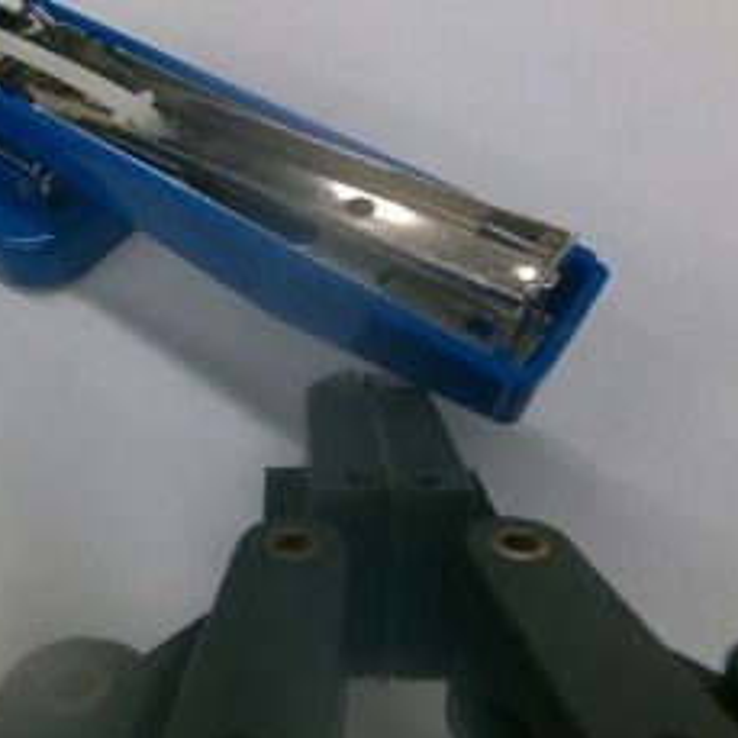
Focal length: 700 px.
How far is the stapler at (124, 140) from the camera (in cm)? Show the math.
Real size ≈ 4.4 cm
Edges: (62, 281), (162, 54)
Size in pixels = √((162 − 62)² + (281 − 54)²) = 248 px
Distance from the camera = focal length × real size / size in pixels = 700 × 4.4 / 248 = 12.4 cm
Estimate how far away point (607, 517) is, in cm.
11.0
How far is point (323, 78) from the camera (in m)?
0.165
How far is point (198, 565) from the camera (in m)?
0.106
